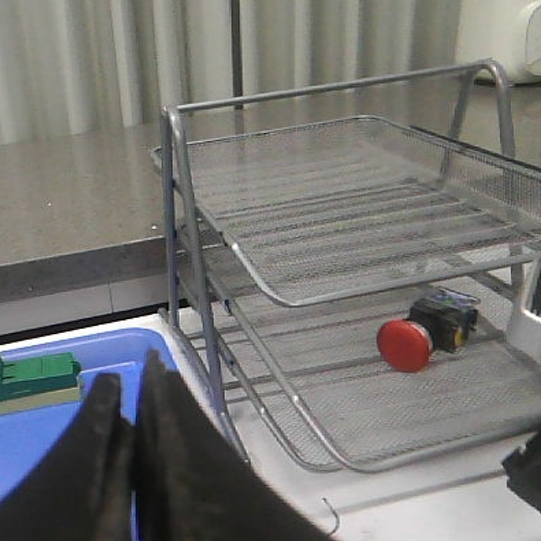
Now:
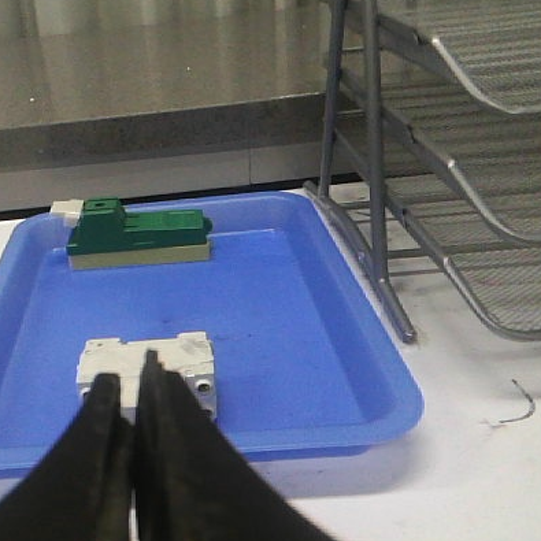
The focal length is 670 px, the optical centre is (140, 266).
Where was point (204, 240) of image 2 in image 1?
[75, 382]
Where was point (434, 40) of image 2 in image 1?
[234, 246]
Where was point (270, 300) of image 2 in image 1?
hidden
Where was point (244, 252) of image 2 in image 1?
hidden
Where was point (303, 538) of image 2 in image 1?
on the gripper
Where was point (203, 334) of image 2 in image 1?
hidden
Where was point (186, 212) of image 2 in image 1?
[57, 357]
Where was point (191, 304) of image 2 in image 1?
hidden
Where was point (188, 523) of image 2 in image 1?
on the gripper
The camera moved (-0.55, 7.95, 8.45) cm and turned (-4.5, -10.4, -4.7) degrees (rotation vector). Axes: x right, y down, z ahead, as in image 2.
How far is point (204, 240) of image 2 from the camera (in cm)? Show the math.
Match in image 1: (75, 382)
Lens distortion: small
With the camera's turn undone = (75, 382) rotated by (4.5, 10.4, 4.7) degrees = (190, 327)
Disparity in y = 327 - 240 = 87 px
Pixels from centre = 327 - 266 = 61 px
Depth = (focal length · move down - pixels from centre · move ahead) / disparity = (670 · 7.95 - 61 · 8.45) / 87 = (5326.5 - 515.45) / 87 = 4811.05 / 87 = 55.3 cm
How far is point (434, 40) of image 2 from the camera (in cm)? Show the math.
Match in image 1: (234, 246)
Lens distortion: small
With the camera's turn undone = (234, 246) rotated by (4.5, 10.4, 4.7) degrees = (367, 204)
Disparity in y = 204 - 40 = 164 px
Pixels from centre = 204 - 266 = -62 px
Depth = (focal length · move down - pixels from centre · move ahead) / disparity = (670 · 7.95 - (-62) · 8.45) / 164 = (5326.5 - (-523.9)) / 164 = 5850.4 / 164 = 35.7 cm
